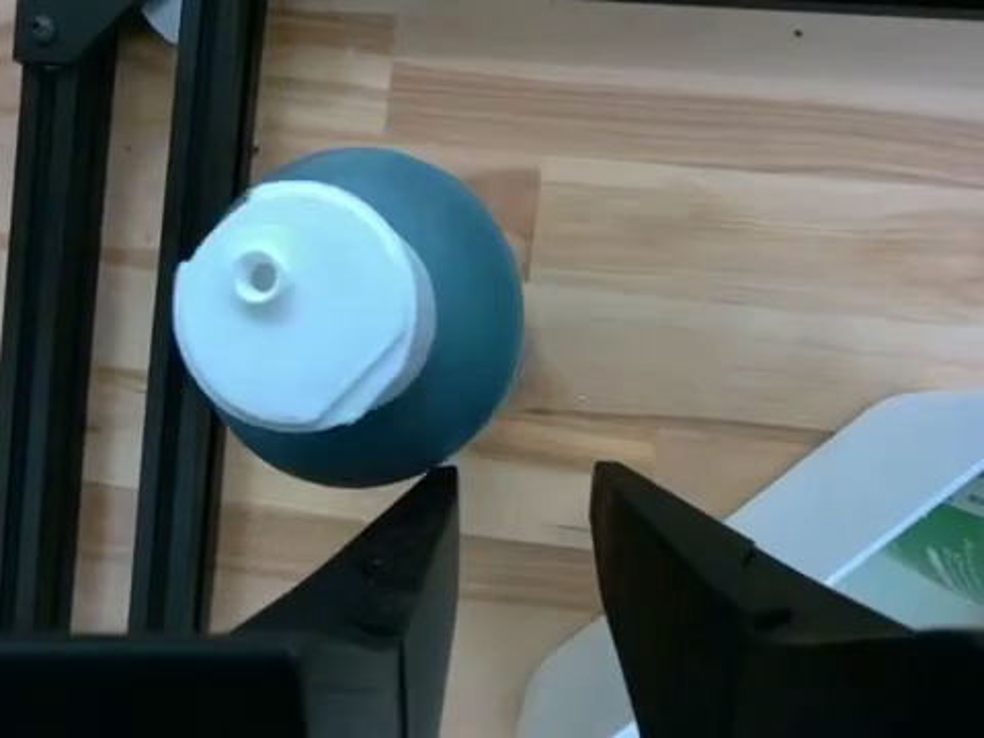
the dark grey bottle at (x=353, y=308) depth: 0.068 m
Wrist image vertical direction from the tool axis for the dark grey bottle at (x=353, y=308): up
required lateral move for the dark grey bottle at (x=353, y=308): left
